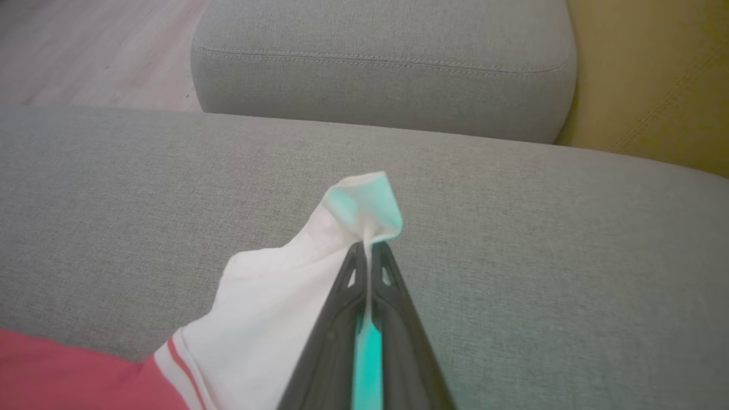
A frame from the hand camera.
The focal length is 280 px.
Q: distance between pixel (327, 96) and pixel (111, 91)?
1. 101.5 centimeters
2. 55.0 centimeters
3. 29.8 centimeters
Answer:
1. 101.5 centimeters
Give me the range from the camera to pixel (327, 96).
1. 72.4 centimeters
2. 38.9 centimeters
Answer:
2. 38.9 centimeters
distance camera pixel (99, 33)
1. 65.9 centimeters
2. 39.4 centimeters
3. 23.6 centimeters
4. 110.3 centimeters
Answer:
4. 110.3 centimeters
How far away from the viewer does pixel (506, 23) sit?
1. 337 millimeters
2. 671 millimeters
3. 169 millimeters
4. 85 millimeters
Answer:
1. 337 millimeters
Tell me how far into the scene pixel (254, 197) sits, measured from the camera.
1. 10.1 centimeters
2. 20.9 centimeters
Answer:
2. 20.9 centimeters
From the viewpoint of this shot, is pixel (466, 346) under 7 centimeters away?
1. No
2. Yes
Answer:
1. No
